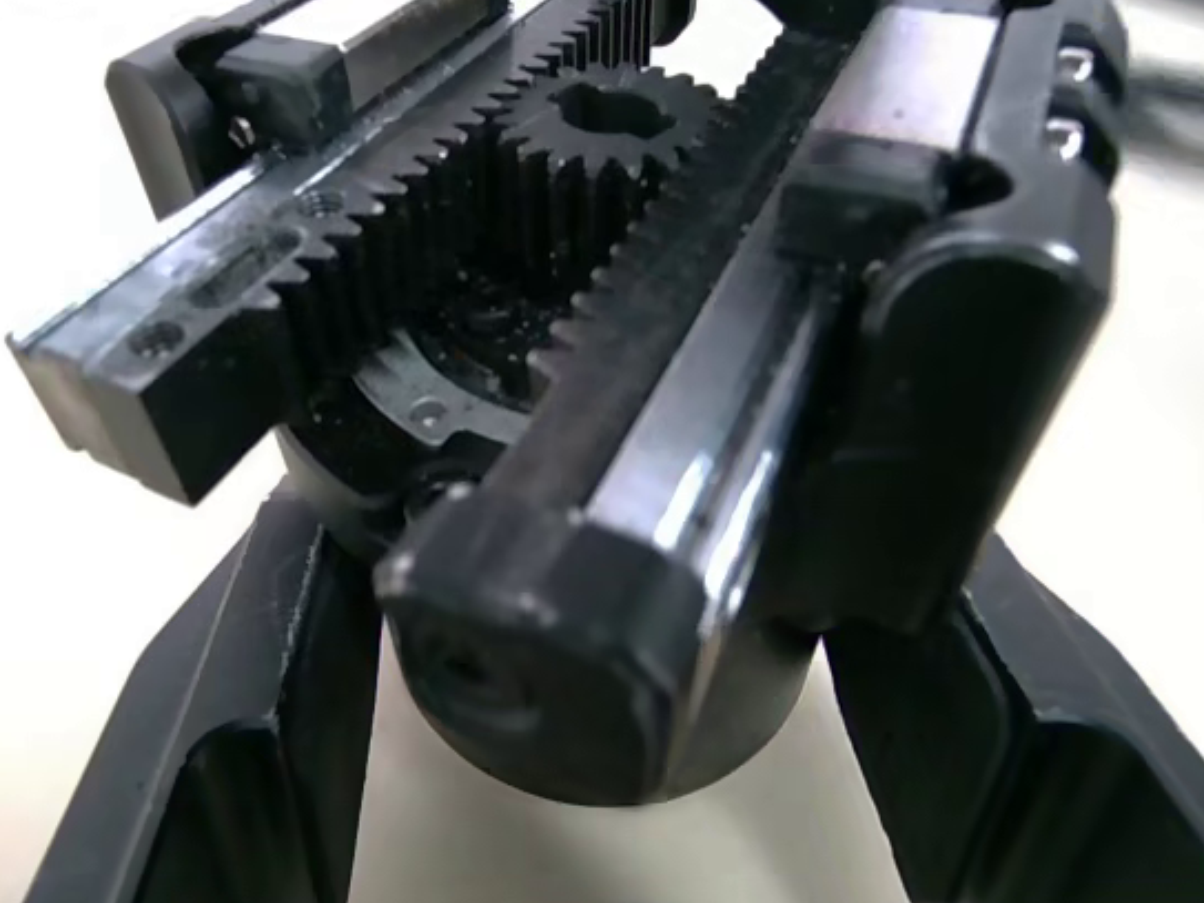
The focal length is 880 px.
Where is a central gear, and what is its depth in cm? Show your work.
Pixel: (593, 140)
Opposite edges: (494, 265), (643, 72)
Apparent span = √((643 − 494)² + (265 − 72)²) = 244 px
Physical span ≈ 2.0 cm
Depth = focal length × physical span ÷ apparent span = 880 × 2.0 ÷ 244 = 7.2 cm
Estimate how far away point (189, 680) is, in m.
0.061
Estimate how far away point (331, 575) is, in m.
0.069
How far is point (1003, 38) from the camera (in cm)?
6.2
